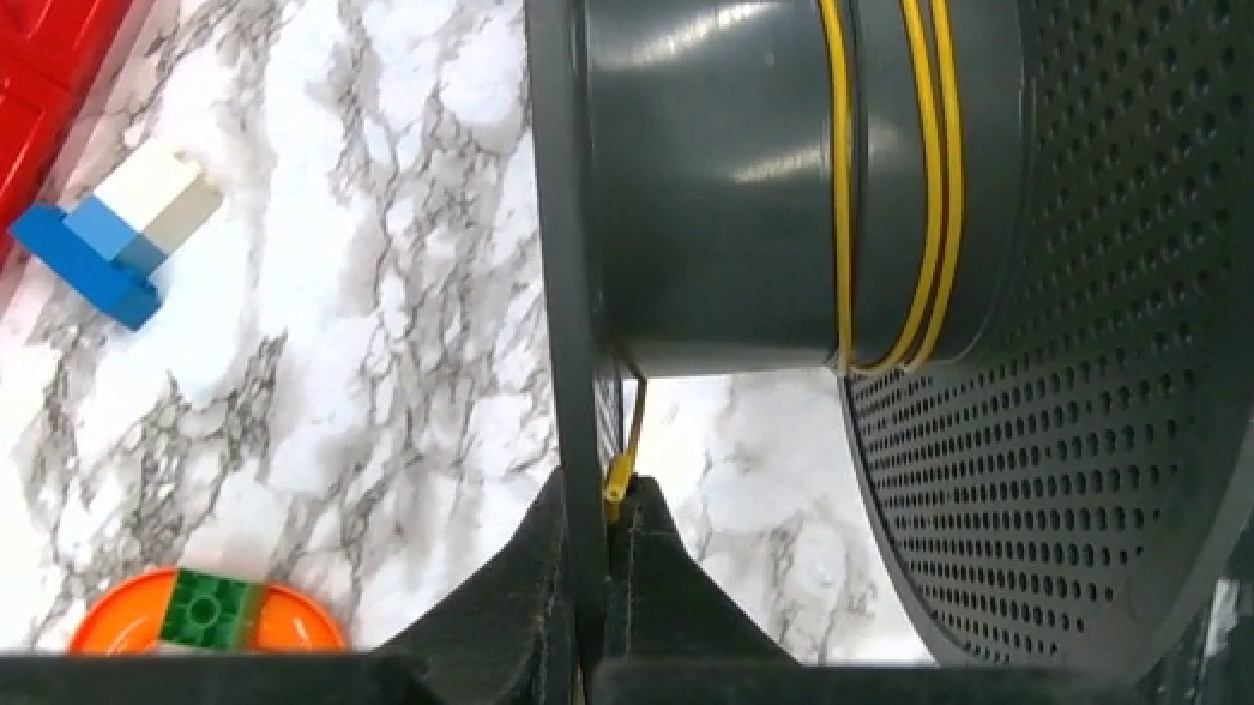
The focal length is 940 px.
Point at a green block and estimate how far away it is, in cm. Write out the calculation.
Location: (209, 615)
Opposite edges: (168, 603), (255, 623)
Apparent span = √((255 − 168)² + (623 − 603)²) = 89 px
Real span ≈ 3.7 cm
Depth = focal length × real span ÷ apparent span = 940 × 3.7 ÷ 89 = 39.1 cm
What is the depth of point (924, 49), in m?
0.138
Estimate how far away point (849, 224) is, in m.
0.143
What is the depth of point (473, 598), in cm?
9.5
